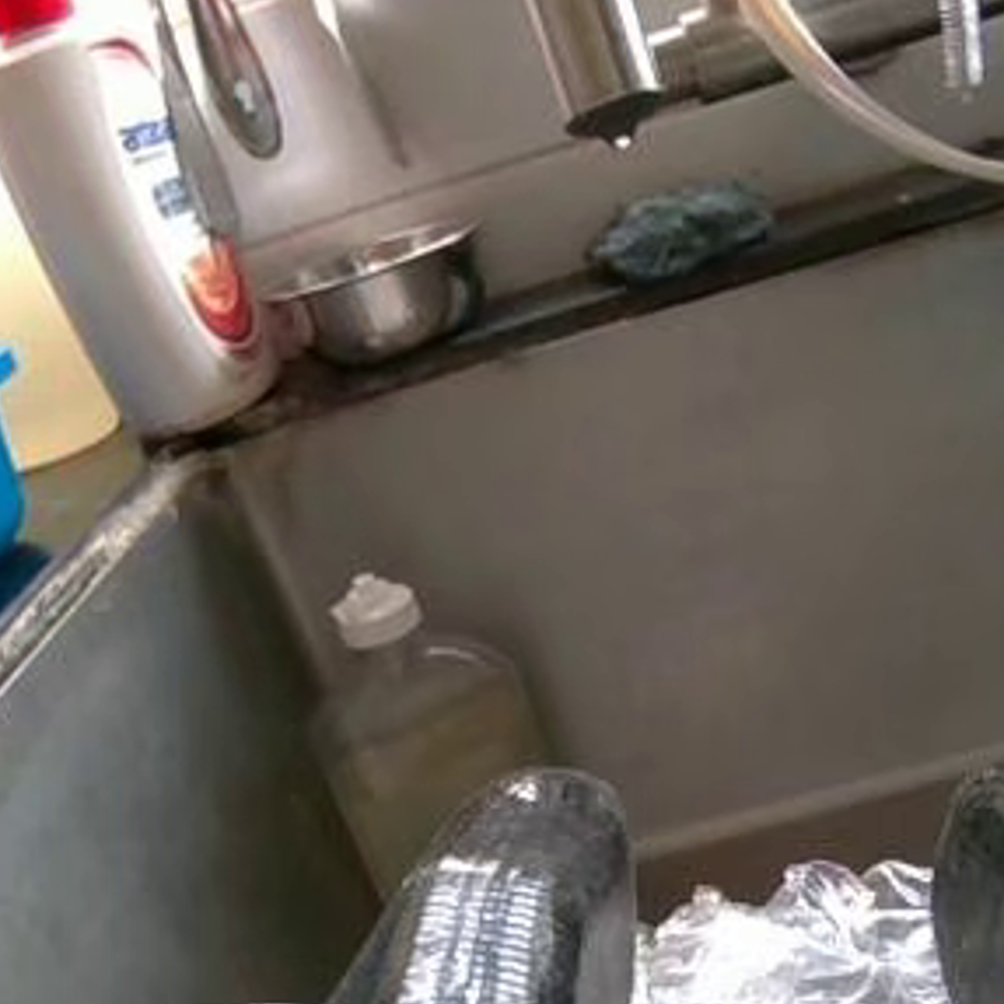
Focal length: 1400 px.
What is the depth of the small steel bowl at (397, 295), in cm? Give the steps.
Physical span ≈ 6.6 cm
Edges: (309, 328), (476, 266)
Span in the image = √((476 − 309)² + (328 − 266)²) = 178 px
Distance from the camera = focal length × physical span / span in the image = 1400 × 6.6 / 178 = 51.9 cm
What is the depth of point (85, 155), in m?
0.46
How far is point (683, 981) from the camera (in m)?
0.12
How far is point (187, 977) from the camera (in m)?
0.39
